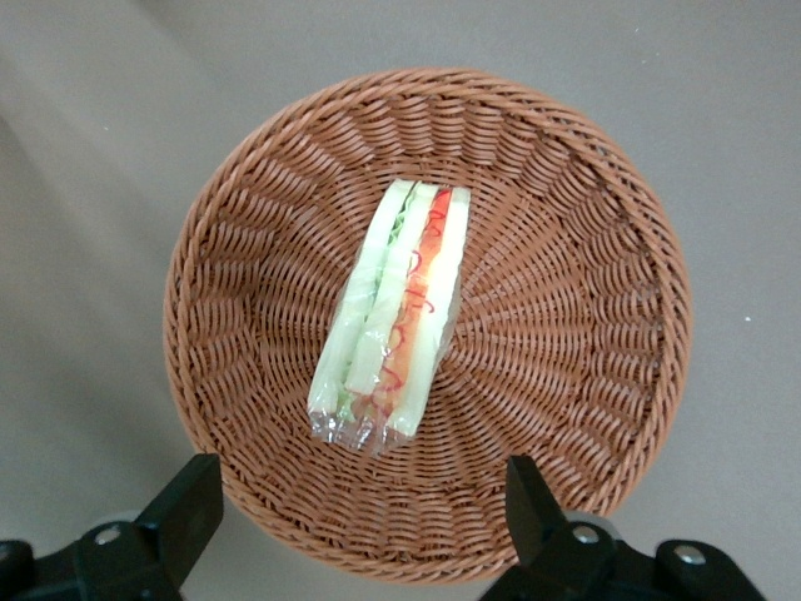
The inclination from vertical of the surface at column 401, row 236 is 45°.
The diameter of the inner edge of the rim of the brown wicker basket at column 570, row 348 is 27.1cm.
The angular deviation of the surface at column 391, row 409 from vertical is 55°.
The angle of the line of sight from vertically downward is 8°.
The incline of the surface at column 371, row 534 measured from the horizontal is 57°.
